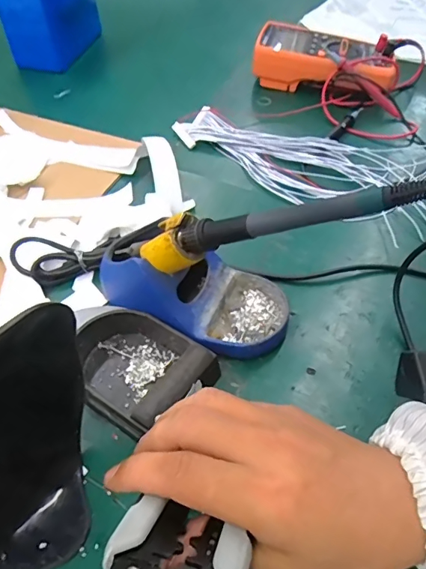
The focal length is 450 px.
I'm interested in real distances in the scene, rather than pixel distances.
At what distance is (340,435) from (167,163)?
332 mm

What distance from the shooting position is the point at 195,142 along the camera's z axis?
52.9 cm

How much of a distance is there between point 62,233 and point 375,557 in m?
0.37

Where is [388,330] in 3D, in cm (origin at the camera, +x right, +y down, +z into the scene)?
(14.8, 3.9, 36.4)

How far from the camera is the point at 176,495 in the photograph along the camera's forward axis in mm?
192

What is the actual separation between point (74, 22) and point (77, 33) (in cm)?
1.4

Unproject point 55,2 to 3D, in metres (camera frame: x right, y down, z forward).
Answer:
(-0.194, -0.350, 0.600)

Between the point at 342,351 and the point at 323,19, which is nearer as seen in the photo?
the point at 342,351

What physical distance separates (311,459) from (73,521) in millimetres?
169

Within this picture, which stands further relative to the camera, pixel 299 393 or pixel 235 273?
pixel 235 273

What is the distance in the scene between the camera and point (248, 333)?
35.3 cm

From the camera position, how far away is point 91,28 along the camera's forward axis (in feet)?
2.24

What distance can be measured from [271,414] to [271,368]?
0.387 feet

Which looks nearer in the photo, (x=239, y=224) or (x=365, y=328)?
(x=239, y=224)

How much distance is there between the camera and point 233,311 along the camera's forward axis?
0.37 meters

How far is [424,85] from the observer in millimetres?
607

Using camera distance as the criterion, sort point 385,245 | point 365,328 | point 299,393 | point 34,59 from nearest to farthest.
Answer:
point 299,393
point 365,328
point 385,245
point 34,59

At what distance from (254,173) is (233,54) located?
1.083 feet

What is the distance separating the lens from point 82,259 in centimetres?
40.5

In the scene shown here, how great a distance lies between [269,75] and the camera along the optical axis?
597mm

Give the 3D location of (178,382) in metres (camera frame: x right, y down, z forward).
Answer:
(-0.023, 0.067, 0.301)

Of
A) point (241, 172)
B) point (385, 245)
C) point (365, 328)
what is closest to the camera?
point (365, 328)

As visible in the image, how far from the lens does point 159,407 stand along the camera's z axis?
0.29 m
